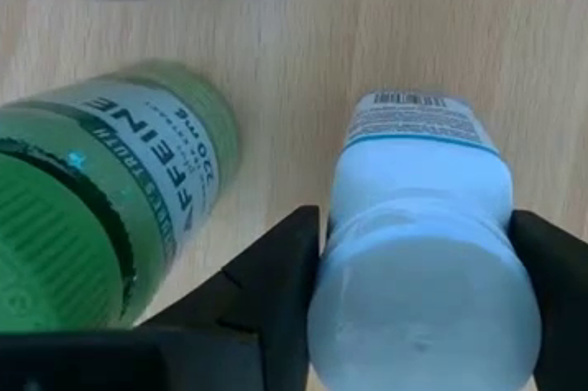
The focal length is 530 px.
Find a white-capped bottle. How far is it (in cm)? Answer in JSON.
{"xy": [422, 316], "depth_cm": 8.7}
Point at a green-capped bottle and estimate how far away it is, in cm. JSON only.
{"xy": [20, 229], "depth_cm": 7.2}
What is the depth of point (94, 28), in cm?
15.6
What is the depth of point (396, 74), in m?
0.161
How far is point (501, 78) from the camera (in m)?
0.162
